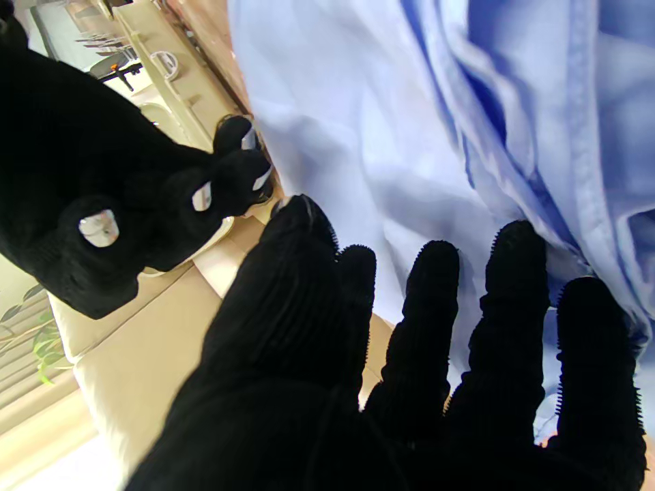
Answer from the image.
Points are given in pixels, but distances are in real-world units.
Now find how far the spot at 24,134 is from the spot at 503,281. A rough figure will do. The spot at 24,134 lies at a distance from the spot at 503,281 of about 19 cm.
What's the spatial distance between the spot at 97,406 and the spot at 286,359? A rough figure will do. The distance separating the spot at 97,406 and the spot at 286,359 is roughly 56 cm.
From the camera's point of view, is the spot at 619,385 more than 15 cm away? Nope.
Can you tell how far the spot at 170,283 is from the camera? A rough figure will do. The camera sees the spot at 170,283 at a depth of 63 cm.
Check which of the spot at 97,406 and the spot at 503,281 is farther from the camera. As for the spot at 97,406 and the spot at 503,281, the farther away is the spot at 97,406.
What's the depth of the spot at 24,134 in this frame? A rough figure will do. The scene depth at the spot at 24,134 is 16 cm.
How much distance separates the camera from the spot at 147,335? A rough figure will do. The distance between the camera and the spot at 147,335 comes out to 57 cm.
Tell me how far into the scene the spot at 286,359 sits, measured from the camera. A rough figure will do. The picture puts the spot at 286,359 at a depth of 6 cm.
